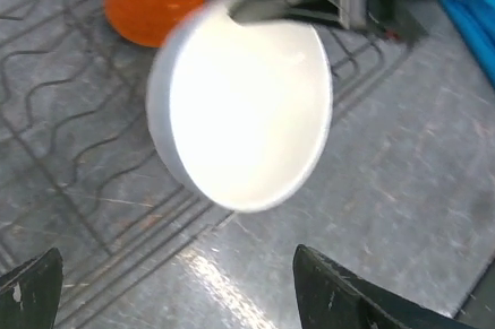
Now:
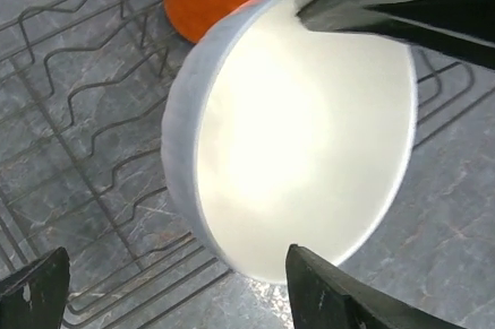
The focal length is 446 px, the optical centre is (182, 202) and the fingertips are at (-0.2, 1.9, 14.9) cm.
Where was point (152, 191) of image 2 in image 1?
[112, 183]
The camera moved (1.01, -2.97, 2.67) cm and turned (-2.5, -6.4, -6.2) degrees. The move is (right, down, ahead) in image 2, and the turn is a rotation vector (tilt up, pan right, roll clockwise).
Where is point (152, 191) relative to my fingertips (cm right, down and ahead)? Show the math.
In image 1: (112, 183)
Lens distortion: small
Corrected for the turn = (112, 183) rotated by (2.5, 6.4, 6.2) degrees = (166, 159)
Shift in y = 159 − 191 = -32 px
Pixels from centre = 159 − 202 = -43 px
Depth = (focal length × move down − pixels from centre × move ahead) / shift = (446 × (-2.97) − (-43) × 2.67) / (-32) = (-1324.62 − (-114.81)) / (-32) = -1209.81 / (-32) = 37.8 cm
Right of the camera = (x − centre x) × depth / focal length = (152 − 182) × 37.8 / 446 = -2.5 cm
Down from the camera = (y − centre y) × depth / focal length = (191 − 202) × 37.8 / 446 = -0.9 cm
From the fingertips = (right, down, depth) − fingertips = (-2.5, -0.9, 37.8) − (-0.2, 1.9, 14.9) = (-2.3, -2.8, 22.9) cm
Is that point where the fingertips would close? no
